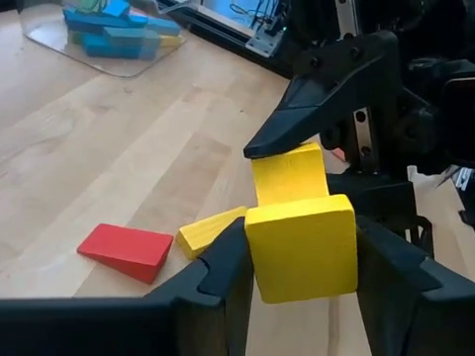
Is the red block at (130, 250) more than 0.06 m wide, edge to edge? no
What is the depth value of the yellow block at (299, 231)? about 0.086 m
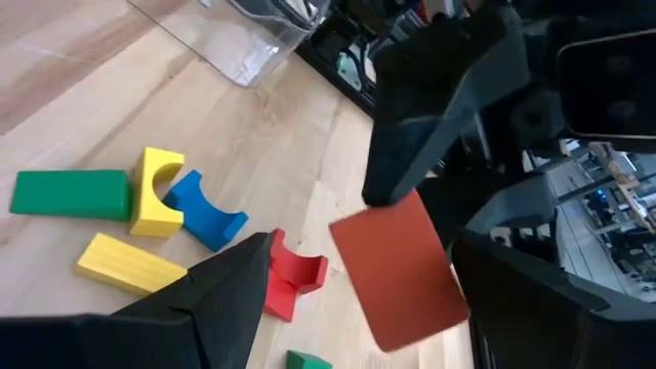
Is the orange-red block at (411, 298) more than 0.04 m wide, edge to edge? no
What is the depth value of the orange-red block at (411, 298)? about 0.100 m
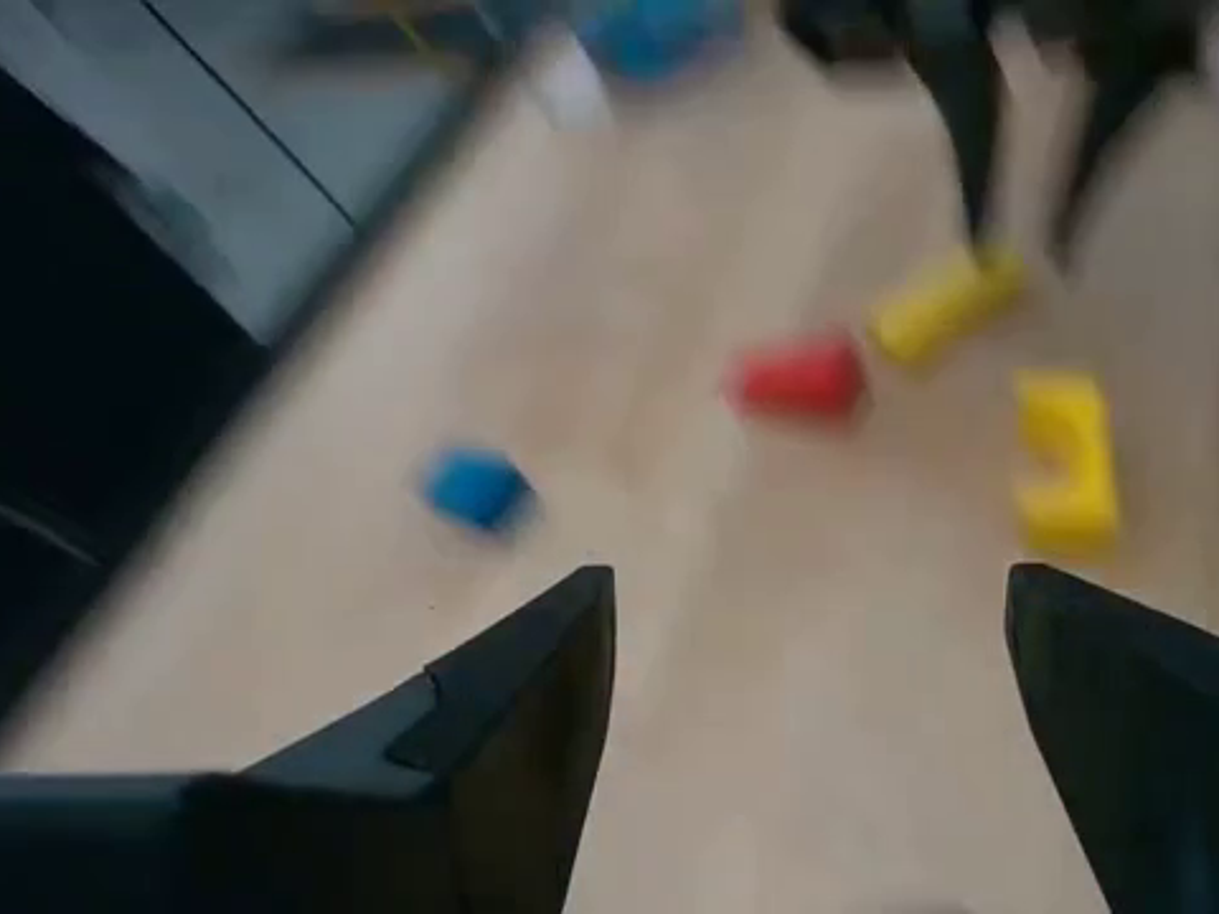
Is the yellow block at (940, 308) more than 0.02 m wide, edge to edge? yes
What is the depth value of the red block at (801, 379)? about 0.354 m
